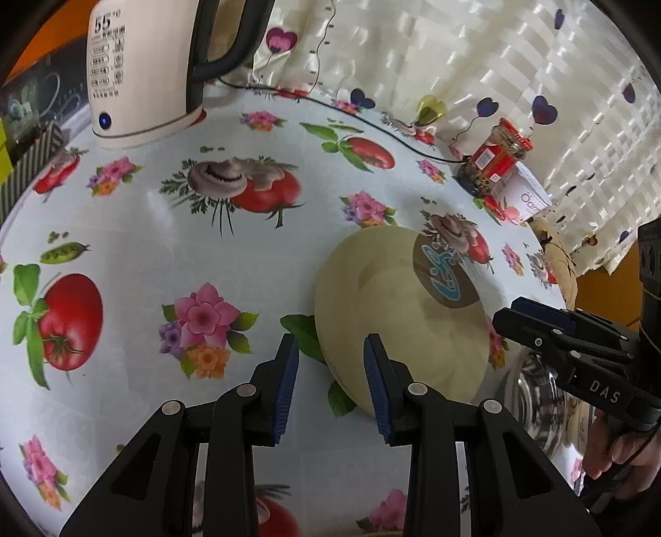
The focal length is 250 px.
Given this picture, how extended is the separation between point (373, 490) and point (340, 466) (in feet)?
0.098

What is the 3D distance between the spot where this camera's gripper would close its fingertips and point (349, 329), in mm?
22

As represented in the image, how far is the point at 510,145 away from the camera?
0.250m

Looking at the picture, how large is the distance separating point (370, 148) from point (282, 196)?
0.162 metres

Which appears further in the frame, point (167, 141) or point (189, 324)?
point (167, 141)

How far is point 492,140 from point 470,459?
15.11 inches

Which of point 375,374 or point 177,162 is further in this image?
point 177,162

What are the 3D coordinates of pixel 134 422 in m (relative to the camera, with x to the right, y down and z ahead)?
(-0.105, 0.078, 0.090)

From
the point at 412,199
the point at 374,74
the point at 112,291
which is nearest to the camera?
the point at 112,291

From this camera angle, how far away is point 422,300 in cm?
18.3

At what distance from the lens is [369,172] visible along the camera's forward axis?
0.261 metres

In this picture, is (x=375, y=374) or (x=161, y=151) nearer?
(x=375, y=374)

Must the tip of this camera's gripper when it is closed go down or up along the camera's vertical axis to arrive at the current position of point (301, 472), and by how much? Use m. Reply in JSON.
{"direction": "down", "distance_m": 0.073}

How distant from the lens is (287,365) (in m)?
0.094

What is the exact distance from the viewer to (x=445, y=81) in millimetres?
291

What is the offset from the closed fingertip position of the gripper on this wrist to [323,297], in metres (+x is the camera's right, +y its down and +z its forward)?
(-0.003, -0.023, 0.016)

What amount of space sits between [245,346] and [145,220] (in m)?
0.118

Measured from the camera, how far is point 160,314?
0.408 feet

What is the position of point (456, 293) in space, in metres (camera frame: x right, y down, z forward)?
(0.105, 0.013, 0.191)

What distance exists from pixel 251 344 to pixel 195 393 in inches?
1.72

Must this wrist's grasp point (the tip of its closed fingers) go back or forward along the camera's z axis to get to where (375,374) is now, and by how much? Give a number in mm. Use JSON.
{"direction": "back", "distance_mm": 40}

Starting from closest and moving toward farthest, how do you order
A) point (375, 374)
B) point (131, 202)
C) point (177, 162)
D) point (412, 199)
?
point (375, 374) < point (131, 202) < point (177, 162) < point (412, 199)

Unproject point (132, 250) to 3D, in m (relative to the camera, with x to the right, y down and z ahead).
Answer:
(-0.133, -0.018, 0.133)

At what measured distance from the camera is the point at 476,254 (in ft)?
0.852

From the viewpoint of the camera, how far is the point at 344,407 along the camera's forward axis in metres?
0.136

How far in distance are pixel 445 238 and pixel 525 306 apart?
11.7 centimetres

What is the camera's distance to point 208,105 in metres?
0.241
